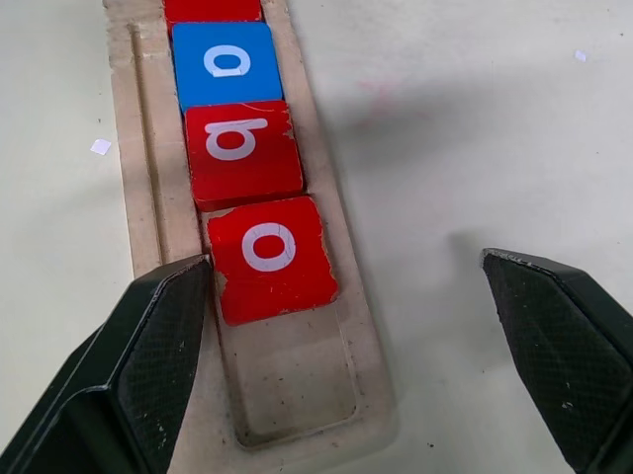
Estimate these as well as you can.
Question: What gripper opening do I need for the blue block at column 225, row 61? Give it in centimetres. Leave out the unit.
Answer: 3.2

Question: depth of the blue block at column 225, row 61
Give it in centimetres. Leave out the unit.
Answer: 12.6

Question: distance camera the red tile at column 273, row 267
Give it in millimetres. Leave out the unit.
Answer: 104

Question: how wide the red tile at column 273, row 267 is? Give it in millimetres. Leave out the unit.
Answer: 30

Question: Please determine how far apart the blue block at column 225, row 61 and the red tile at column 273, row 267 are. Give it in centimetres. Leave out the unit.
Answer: 7.0

